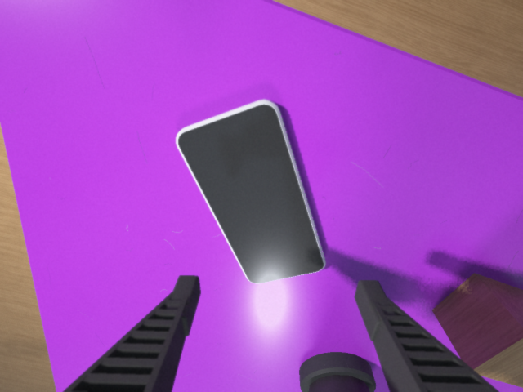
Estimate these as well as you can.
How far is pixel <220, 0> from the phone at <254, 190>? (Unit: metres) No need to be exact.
Taking depth into account, pixel <220, 0> and the phone at <254, 190> are 0.12 m apart.

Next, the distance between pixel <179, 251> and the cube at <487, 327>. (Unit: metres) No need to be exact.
A straight line from pixel <179, 251> to the cube at <487, 327> would be 0.26 m long.

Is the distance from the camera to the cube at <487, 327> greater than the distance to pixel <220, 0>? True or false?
true

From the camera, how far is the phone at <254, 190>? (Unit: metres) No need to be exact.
From the viewpoint of this photo, the phone at <254, 190> is 0.19 m away.

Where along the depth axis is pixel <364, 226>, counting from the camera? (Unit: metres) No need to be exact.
The depth at pixel <364, 226> is 0.21 m.

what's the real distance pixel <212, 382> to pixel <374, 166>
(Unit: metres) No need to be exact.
Measured in 3D, the distance from pixel <212, 382> to pixel <374, 166> is 0.36 m.

